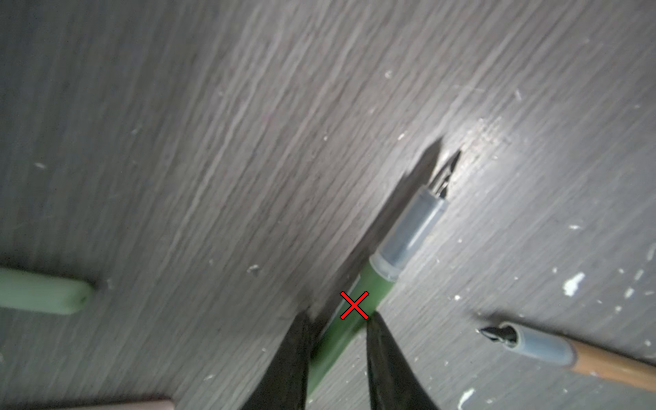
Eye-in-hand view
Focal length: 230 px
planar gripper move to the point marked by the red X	right by 0.008 meters, then up by 0.017 meters
